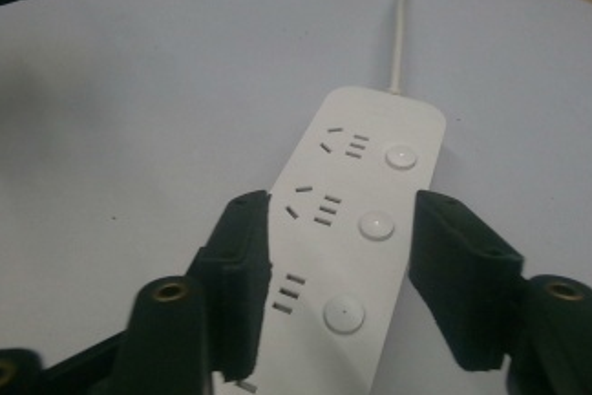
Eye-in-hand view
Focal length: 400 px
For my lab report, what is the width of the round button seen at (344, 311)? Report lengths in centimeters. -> 1.4 cm
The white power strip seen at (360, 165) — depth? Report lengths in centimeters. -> 19.3 cm
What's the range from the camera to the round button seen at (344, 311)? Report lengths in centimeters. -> 14.7 cm
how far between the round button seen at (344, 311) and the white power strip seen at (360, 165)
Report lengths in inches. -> 3.0 in
